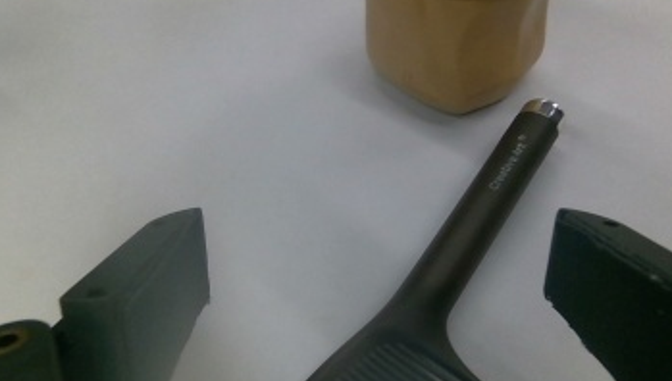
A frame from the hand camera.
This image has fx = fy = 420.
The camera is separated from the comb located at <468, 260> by 14.7 centimetres.
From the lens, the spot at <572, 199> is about 16.8 centimetres away.
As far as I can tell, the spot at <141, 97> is 23.1 centimetres from the camera.
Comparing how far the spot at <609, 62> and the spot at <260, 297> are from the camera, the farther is the spot at <609, 62>.
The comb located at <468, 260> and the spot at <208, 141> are 13.5 centimetres apart.
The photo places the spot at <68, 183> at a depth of 20.3 centimetres.
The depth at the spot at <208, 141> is 20.7 centimetres.
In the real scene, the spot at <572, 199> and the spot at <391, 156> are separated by 7.6 centimetres, point to point.
